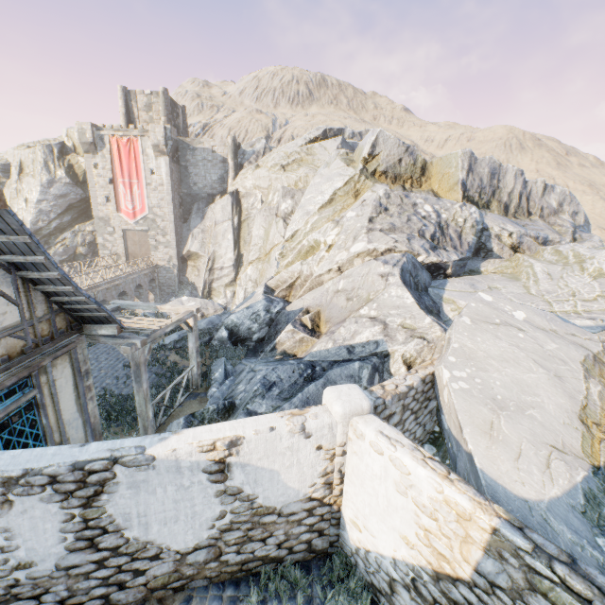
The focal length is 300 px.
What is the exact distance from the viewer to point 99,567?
14.9ft

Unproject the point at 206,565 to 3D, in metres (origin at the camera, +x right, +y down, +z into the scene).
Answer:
(-1.63, 4.46, 5.13)

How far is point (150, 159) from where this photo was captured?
107 feet

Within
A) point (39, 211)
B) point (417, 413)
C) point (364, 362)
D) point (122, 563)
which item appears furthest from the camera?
point (39, 211)

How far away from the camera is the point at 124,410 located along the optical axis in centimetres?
973

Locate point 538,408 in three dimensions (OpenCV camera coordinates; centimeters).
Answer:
(404, 182, 518)

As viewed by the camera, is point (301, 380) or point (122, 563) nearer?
point (122, 563)

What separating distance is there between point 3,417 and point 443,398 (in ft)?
26.4

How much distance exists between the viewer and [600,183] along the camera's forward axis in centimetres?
5100

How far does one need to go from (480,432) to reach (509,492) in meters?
0.91

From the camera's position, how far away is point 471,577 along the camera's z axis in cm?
366

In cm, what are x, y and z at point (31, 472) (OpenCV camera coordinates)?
(-350, 219, 390)

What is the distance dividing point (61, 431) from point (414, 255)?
1317 centimetres

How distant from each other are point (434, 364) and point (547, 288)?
24.5 ft

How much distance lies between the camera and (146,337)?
775 cm

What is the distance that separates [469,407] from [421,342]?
9.15 ft

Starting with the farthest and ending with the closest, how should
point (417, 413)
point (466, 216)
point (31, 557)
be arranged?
point (466, 216) > point (417, 413) > point (31, 557)

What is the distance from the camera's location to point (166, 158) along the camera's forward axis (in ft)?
107

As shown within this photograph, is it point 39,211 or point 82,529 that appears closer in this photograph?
point 82,529

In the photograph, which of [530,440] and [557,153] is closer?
[530,440]

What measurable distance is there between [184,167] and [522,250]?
114 ft

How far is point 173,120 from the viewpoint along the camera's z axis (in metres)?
38.2

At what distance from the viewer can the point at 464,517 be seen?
143 inches
